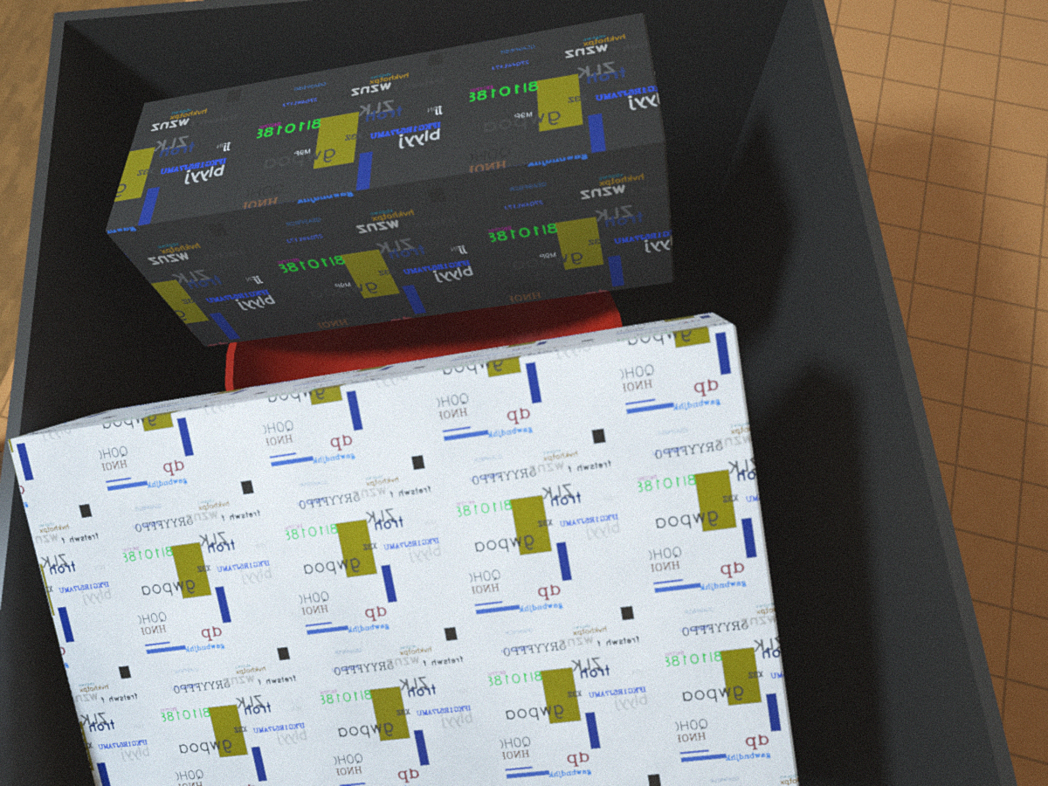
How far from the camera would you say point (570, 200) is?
29.9 cm

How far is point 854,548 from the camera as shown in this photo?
0.341 m

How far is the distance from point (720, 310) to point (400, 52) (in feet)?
0.817

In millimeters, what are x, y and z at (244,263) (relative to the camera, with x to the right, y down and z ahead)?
(-104, -48, 321)

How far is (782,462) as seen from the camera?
427 millimetres

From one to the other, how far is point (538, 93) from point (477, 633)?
182 millimetres

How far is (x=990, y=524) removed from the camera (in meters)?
0.490

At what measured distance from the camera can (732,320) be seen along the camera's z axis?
0.500 meters

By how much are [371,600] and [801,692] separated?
0.850 feet

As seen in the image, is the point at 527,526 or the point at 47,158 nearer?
the point at 527,526

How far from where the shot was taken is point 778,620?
0.458 m

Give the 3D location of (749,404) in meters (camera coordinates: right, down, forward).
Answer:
(0.124, 0.006, 0.478)

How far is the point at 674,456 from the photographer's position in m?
0.249

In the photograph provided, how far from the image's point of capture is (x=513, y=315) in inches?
16.15

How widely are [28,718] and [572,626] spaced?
0.177 meters

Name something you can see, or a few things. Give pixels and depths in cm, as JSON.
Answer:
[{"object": "box", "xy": [424, 574], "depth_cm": 26.3}]

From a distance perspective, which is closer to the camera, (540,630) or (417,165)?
(540,630)

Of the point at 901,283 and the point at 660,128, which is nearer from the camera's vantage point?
the point at 660,128
